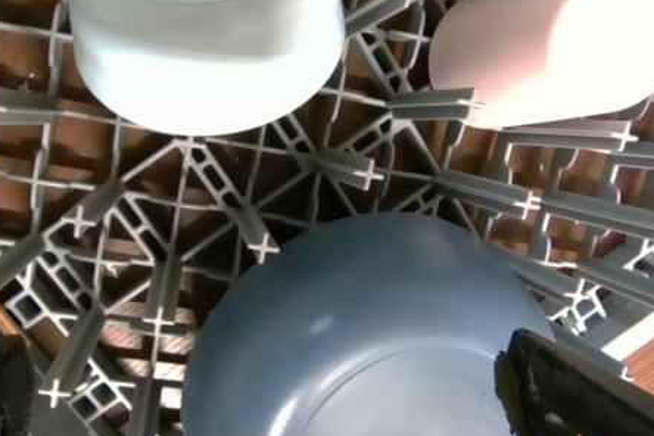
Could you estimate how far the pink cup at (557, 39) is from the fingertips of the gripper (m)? 0.18 m
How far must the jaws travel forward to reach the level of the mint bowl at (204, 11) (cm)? 10 cm
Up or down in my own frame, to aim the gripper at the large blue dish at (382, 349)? down
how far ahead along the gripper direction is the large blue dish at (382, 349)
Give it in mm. 79 mm
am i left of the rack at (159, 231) no
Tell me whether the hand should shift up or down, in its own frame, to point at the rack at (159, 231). down
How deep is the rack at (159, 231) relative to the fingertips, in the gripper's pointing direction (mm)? 166 mm
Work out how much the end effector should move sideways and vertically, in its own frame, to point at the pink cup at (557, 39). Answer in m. right 0.12 m and up 0.05 m
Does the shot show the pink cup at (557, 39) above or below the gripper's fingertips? above
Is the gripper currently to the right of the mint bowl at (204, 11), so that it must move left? yes
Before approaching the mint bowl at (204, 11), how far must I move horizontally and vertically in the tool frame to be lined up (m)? left 0.02 m and up 0.06 m
